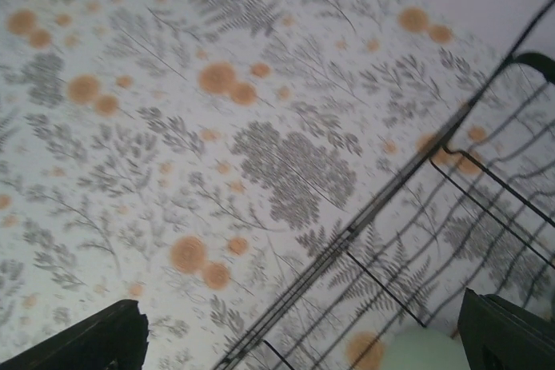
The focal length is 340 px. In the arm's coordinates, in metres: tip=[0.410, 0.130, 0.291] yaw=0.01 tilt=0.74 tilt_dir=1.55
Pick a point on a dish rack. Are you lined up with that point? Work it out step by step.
Dish rack: at (514, 188)
Where the gripper would land if lowered vertically: (307, 305)
Error right in the picture ≈ 0.235 m
Error up in the picture ≈ 0.127 m
Picture right, in the arm's axes = (cos(yaw), sin(yaw)) = (cos(0.01), sin(0.01)) = (1.000, 0.010)
Picture up, in the arm's axes = (-sin(yaw), cos(yaw)) = (-0.010, 1.000)
Move = error right · picture right + error up · picture up = 0.235 · (1.000, 0.010) + 0.127 · (-0.010, 1.000) = (0.234, 0.129) m
Goal = tip + move = (0.410, 0.130) + (0.234, 0.129) = (0.644, 0.259) m
Distance to move = √(0.234² + 0.129²) = 0.267 m
Lined up (within 0.02 m)? 0.267 ≥ 0.02, so no
